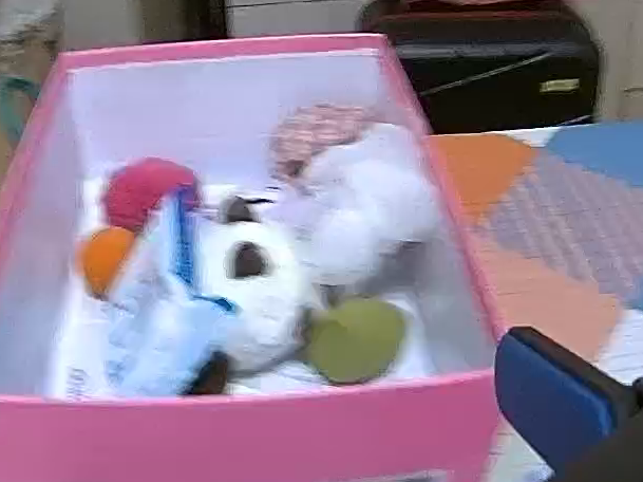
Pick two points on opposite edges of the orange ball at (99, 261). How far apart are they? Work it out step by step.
True size ≈ 4.0 cm
Opposite edges: (86, 287), (117, 227)
Apparent size = sqrt((117 - 86)^2 + (287 - 227)^2) = 68 px
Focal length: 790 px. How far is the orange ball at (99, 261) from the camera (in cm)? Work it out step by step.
Distance = focal length * true size / apparent size = 790 * 4.0 / 68 = 46.5 cm
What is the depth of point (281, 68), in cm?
49.9
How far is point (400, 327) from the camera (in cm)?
39.1
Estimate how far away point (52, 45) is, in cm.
141.0
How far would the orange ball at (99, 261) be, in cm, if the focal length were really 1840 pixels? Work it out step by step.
Distance = focal length * true size / apparent size = 1840 * 4.0 / 68 = 108.2 cm
